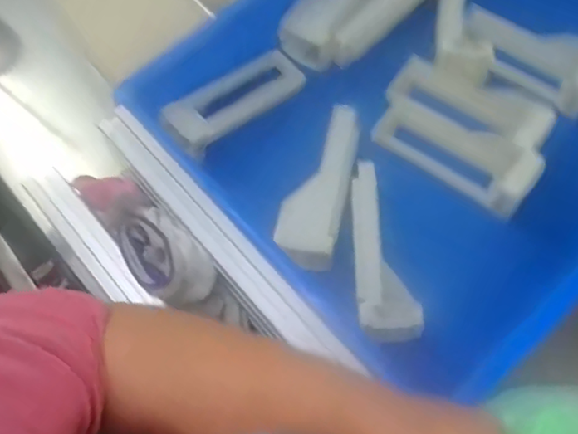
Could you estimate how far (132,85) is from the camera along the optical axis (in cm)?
52.7

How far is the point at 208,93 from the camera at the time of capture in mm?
587

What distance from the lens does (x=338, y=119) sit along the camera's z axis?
56.9 cm

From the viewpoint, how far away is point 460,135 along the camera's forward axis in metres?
0.61

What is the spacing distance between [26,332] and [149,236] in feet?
0.52

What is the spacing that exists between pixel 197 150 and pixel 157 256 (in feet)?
0.51

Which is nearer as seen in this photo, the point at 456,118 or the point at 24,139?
the point at 456,118

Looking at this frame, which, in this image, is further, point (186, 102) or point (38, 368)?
point (186, 102)

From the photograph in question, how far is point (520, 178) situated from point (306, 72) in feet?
0.80

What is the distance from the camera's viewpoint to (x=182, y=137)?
0.56 meters

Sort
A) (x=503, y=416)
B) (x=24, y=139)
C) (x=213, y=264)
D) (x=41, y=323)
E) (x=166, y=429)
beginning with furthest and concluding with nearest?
1. (x=24, y=139)
2. (x=213, y=264)
3. (x=503, y=416)
4. (x=166, y=429)
5. (x=41, y=323)

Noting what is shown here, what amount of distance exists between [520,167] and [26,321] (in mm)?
435

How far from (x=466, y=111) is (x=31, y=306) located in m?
0.46

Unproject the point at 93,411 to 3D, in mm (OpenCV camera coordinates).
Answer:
(-103, 102, 312)

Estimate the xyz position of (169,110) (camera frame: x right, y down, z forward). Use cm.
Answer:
(-11.3, -10.0, 55.8)

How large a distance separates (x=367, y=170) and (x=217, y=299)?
0.644 ft

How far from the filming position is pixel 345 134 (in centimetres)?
57.0

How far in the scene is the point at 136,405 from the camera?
33.7cm

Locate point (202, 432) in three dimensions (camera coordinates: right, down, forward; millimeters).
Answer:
(-52, 129, 355)

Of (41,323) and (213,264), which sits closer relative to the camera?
(41,323)

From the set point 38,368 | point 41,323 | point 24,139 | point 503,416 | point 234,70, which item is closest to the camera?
point 38,368

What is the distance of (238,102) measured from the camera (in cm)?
60.7

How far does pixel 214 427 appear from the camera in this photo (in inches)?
14.05
